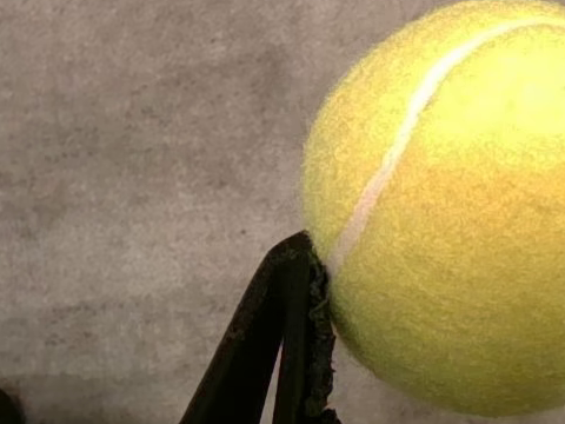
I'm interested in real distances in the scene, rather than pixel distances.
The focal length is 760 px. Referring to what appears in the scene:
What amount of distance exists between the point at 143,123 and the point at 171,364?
176 mm

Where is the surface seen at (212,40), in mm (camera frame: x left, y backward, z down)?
(46, -583, -123)

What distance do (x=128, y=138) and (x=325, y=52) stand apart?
0.156m

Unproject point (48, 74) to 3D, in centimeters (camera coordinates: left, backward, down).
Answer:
(16.3, -60.3, -9.8)

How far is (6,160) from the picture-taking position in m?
0.605

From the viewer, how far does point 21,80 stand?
1.989ft

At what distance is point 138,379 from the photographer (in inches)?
22.69

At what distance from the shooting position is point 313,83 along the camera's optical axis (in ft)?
1.862

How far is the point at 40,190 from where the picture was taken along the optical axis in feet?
1.967

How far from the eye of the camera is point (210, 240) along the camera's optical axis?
1.887 feet

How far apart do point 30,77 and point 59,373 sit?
8.51 inches

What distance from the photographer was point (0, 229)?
603 millimetres

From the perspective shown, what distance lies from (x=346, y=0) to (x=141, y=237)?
0.227m

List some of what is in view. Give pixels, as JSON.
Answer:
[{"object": "yellow-green tennis ball", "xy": [499, 200]}]

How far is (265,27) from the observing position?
1.890ft
